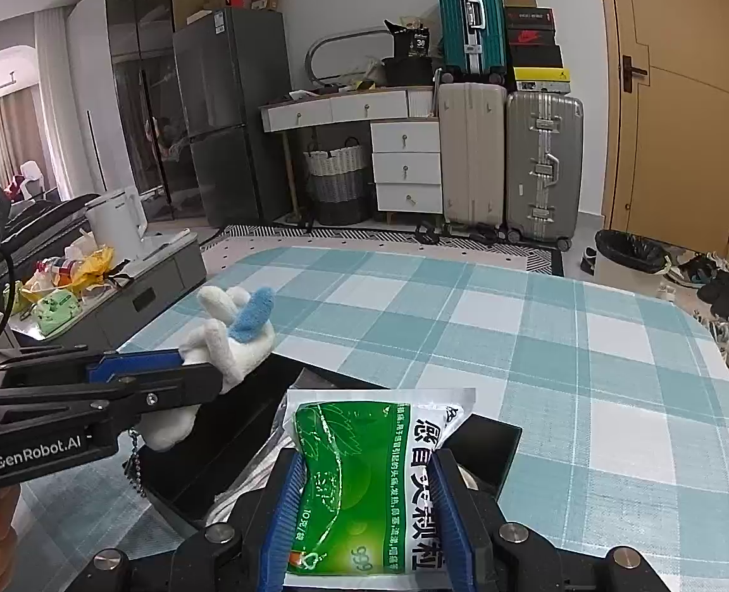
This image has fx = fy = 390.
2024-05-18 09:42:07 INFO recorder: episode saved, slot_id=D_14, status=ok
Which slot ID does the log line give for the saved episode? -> Slot ID D_14
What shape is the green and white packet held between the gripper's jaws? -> The packet is roughly rectangular.
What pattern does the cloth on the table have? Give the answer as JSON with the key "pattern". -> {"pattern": "checked"}
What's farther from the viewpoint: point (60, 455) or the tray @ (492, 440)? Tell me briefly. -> The tray @ (492, 440) lies farther out.
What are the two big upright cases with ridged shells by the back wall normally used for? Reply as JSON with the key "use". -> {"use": "carrying clothes and belongings when travelling"}
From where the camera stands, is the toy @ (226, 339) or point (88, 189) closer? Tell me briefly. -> the toy @ (226, 339)
